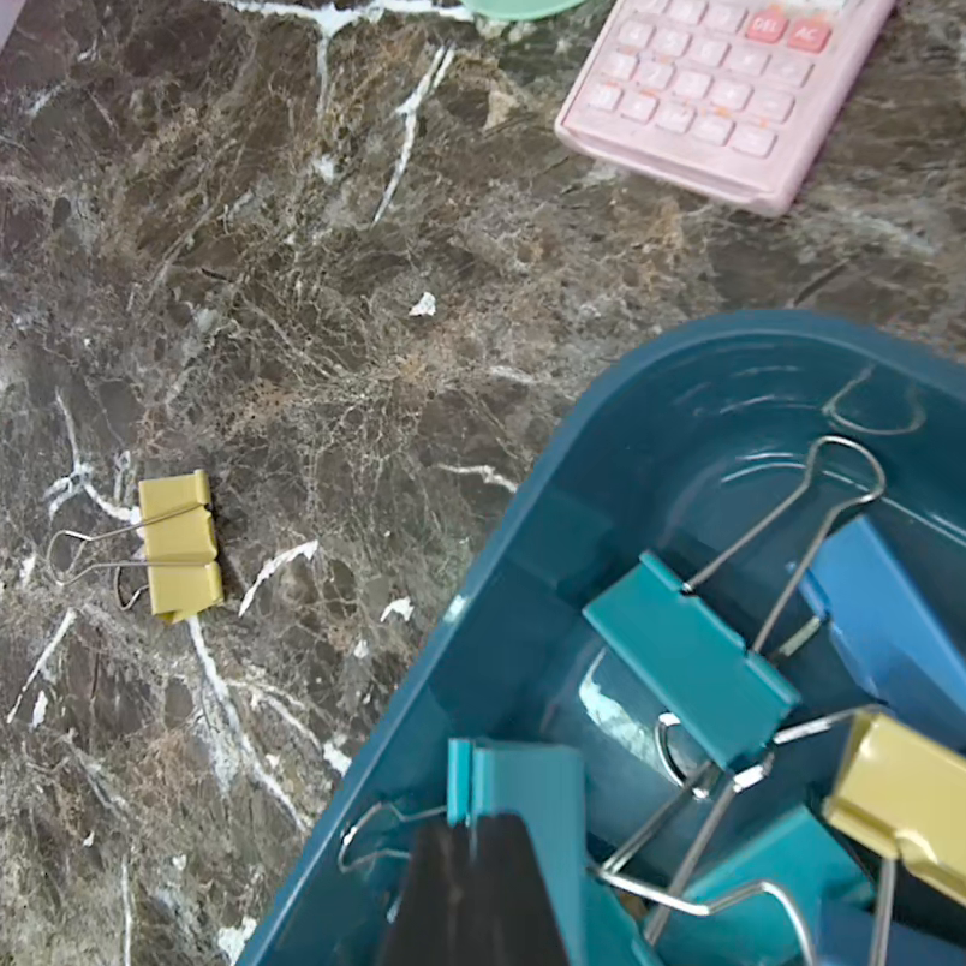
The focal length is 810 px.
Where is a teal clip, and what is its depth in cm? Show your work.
Location: (662, 628)
Endpoints: (656, 695), (727, 627)
Size in pixels = sqrt((727 - 656)^2 + (695 - 627)^2) = 98 px
True size ≈ 2.5 cm
Distance from the camera = focal length * true size / size in pixels = 810 * 2.5 / 98 = 20.7 cm
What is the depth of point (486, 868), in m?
0.083
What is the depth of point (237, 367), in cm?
33.8
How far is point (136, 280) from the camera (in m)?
0.382
